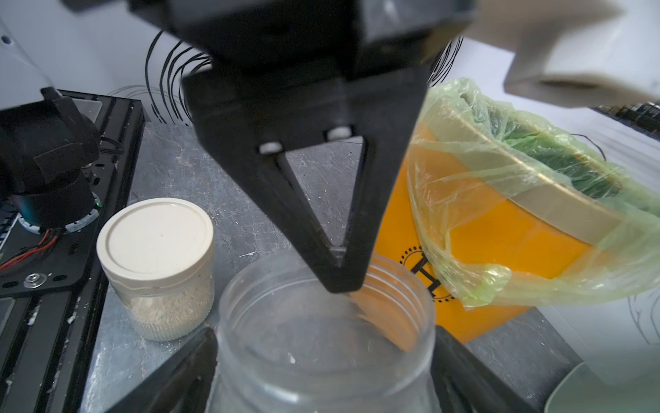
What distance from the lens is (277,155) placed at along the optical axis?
0.071m

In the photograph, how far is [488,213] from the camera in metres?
0.186

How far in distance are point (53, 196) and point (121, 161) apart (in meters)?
0.148

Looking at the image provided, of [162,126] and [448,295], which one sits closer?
[448,295]

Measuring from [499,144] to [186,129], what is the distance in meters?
0.548

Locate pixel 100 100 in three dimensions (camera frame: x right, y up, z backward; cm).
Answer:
(-45.2, 19.8, -46.7)

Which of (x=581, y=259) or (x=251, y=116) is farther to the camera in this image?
(x=581, y=259)

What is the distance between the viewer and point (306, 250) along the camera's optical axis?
0.088 meters

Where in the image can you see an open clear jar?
(321, 357)

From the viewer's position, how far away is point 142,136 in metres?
0.443

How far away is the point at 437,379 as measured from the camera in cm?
8.8

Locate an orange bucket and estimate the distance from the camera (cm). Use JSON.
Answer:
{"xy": [500, 257], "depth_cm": 19.2}

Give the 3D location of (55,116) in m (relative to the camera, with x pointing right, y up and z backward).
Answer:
(-0.260, 0.080, -0.223)

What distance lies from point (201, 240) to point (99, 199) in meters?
0.232

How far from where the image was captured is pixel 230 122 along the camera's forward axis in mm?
60

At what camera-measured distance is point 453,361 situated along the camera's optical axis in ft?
0.254

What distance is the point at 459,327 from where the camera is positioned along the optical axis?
26.2cm

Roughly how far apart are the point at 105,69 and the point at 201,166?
26.9cm
